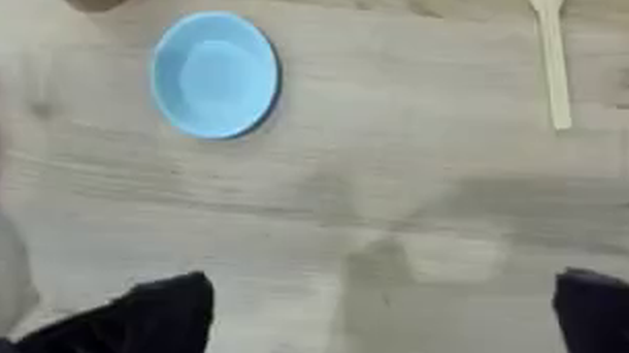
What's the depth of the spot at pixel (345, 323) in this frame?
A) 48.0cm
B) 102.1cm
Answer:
A)
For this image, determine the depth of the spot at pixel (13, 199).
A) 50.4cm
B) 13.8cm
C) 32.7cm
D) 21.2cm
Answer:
A)
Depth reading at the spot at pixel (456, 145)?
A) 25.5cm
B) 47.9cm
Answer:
B)
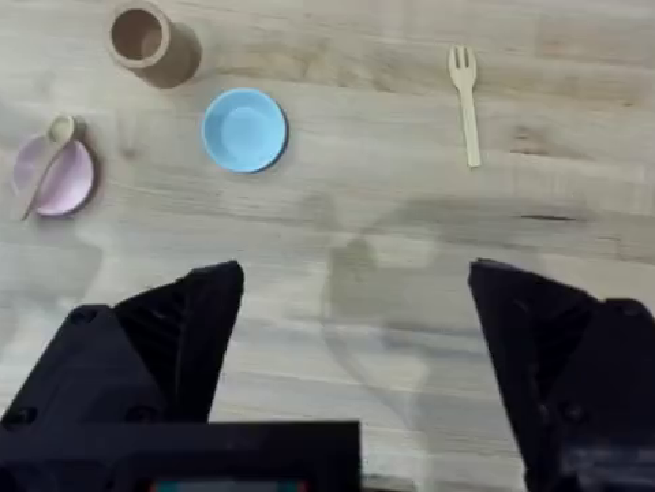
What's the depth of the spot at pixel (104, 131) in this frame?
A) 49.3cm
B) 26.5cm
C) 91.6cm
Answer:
A)
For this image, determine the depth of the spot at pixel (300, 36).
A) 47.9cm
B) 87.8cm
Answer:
A)
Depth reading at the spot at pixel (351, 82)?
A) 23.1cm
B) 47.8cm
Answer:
B)
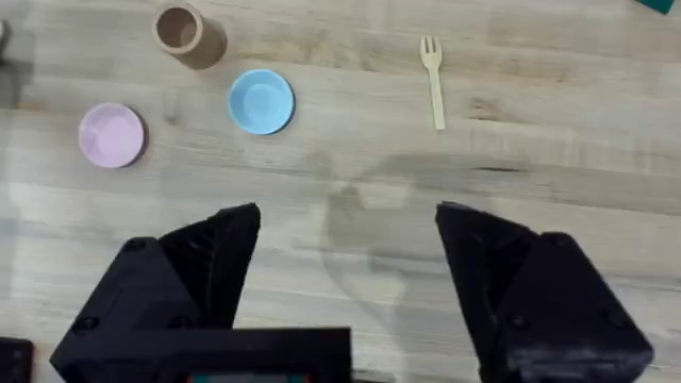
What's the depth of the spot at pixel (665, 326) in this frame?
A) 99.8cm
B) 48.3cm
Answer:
B)
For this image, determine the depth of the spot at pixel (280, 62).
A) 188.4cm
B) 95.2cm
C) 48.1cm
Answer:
C)
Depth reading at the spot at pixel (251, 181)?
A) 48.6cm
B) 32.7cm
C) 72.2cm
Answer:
A)
